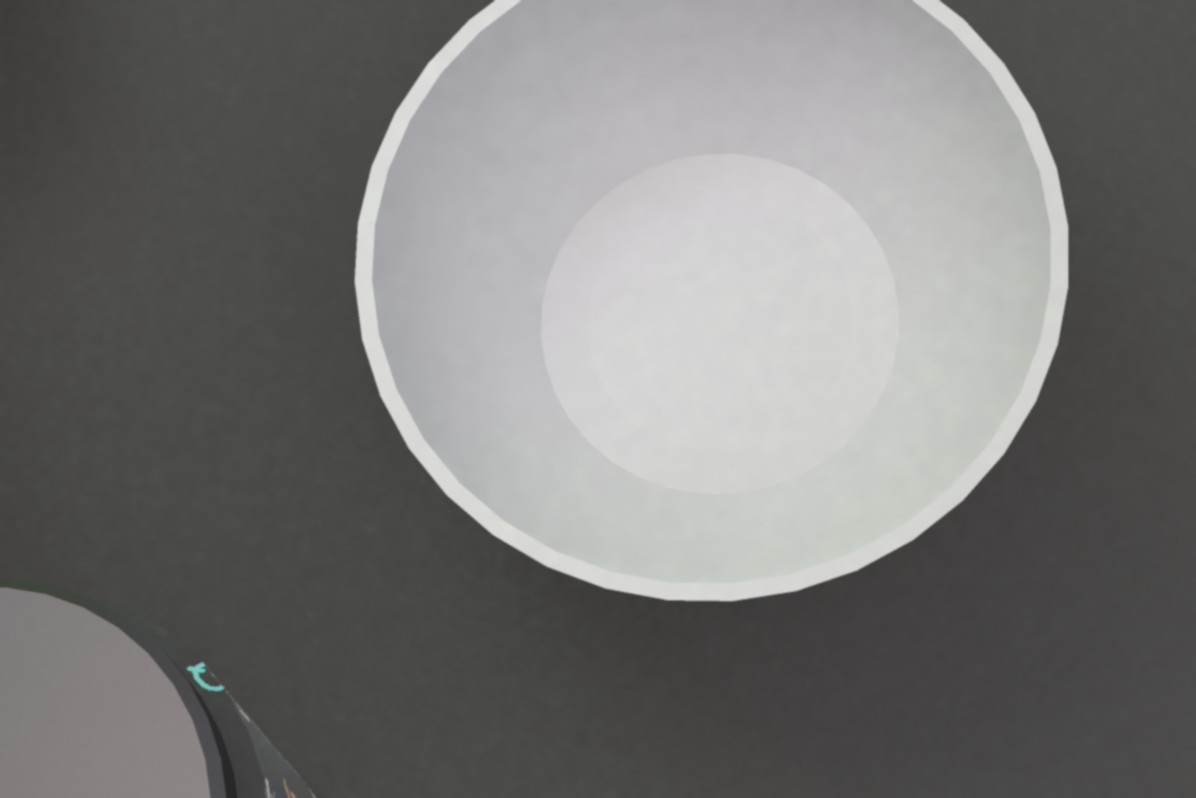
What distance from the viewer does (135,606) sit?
647 mm

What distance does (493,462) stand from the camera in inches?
24.68

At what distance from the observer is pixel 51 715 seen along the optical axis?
52.0 centimetres

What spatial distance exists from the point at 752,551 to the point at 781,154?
8.1cm

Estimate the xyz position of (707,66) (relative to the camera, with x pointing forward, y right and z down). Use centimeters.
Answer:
(65.2, 2.0, -6.2)

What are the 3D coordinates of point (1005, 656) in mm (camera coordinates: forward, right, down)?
(632, 74, 46)

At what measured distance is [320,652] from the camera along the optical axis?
0.642 metres

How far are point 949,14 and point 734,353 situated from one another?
75mm

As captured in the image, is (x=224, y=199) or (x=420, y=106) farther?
(x=224, y=199)

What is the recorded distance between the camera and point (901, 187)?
0.648m

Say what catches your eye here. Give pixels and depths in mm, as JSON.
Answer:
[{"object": "bowl", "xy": [711, 281], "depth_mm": 653}]

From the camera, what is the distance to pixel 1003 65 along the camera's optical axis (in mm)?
619

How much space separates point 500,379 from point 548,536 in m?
0.042

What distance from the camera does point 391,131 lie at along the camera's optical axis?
625mm

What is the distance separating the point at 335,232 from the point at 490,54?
2.09 inches

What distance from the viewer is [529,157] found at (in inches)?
25.62
